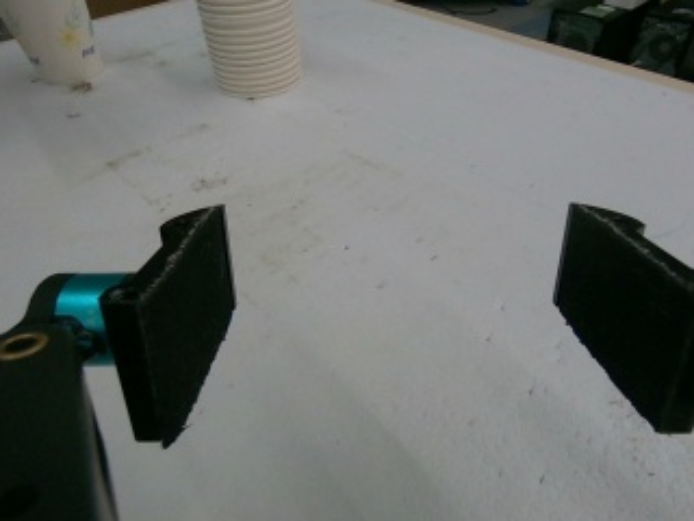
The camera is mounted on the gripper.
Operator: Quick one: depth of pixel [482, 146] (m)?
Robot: 0.308m
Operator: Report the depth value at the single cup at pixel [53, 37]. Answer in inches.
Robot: 15.3in
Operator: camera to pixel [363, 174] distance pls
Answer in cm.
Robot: 29.1cm
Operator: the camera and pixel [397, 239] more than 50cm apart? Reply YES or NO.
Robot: NO
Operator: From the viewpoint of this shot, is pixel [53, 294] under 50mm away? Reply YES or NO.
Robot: NO
